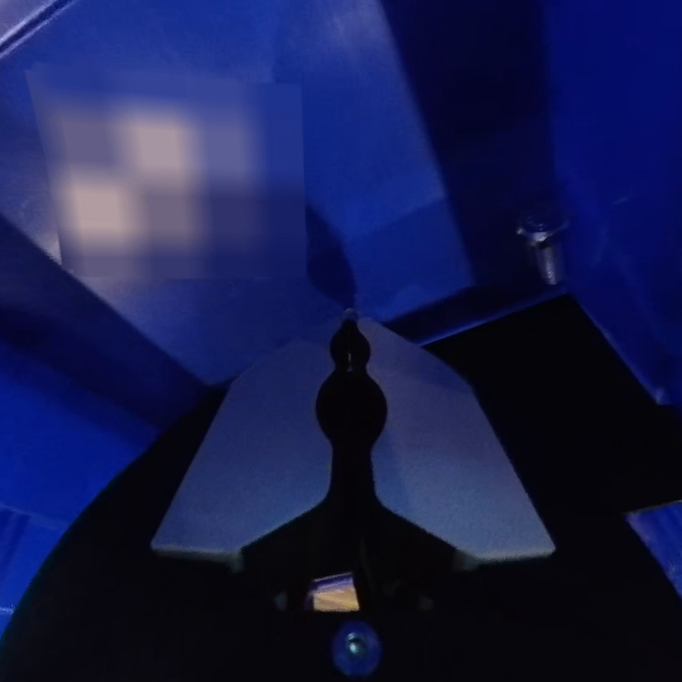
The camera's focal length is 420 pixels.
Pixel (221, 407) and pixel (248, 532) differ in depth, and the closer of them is pixel (248, 532).
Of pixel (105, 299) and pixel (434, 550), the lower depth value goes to pixel (434, 550).
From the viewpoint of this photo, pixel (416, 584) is 7.2 cm away.
